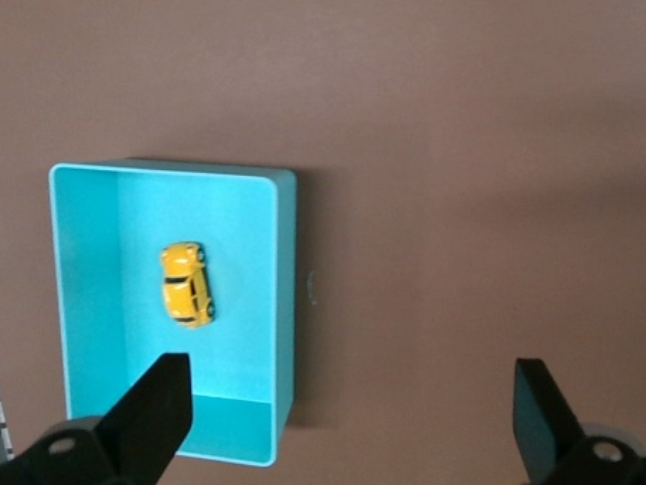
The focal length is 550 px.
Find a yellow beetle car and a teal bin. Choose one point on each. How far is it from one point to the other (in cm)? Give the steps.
Yellow beetle car: pixel (187, 299), depth ~ 63.8 cm
Teal bin: pixel (121, 210), depth ~ 66.6 cm
Gap in the image plane ~ 13.7 cm
Depth gap = 66.6 - 63.8 = 2.8 cm
Total distance = sqrt(gap in the image plane**2 + depth gap**2) = sqrt(13.7**2 + 2.8**2) = 14.0 cm
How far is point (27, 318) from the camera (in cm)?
70.9
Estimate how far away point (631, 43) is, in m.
0.57
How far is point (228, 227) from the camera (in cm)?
65.5
